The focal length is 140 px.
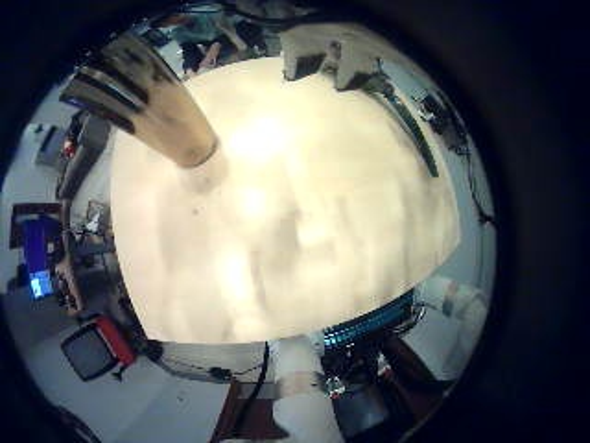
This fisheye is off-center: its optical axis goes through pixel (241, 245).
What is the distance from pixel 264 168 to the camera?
0.743ft

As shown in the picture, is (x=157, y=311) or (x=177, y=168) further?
(x=157, y=311)

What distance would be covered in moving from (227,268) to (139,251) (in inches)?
9.27

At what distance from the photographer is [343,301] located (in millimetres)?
218

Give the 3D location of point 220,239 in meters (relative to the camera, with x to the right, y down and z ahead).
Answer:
(-0.043, -0.012, 0.251)

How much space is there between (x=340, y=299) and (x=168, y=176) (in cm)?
43.6

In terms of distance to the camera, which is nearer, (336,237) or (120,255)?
(336,237)

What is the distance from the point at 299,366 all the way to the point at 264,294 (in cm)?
15.4

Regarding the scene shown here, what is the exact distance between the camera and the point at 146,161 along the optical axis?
0.889 feet

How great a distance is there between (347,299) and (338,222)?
150 mm

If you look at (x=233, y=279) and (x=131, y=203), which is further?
(x=131, y=203)

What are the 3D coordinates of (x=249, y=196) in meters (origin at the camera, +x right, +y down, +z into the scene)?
(0.011, -0.087, 0.235)

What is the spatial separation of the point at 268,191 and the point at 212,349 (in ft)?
4.41

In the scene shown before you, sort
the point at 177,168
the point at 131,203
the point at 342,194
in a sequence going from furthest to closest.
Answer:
the point at 131,203, the point at 177,168, the point at 342,194

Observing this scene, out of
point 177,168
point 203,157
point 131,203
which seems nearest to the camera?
point 203,157

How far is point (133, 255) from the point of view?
297 millimetres

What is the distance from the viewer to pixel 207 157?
0.24 metres

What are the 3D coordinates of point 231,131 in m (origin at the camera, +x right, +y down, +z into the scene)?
(-0.025, -0.232, 0.230)

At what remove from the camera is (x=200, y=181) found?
250mm

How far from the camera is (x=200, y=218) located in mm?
255

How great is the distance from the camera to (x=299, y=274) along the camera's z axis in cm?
23.1

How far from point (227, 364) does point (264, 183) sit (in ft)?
4.83

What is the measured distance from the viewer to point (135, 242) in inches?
11.52
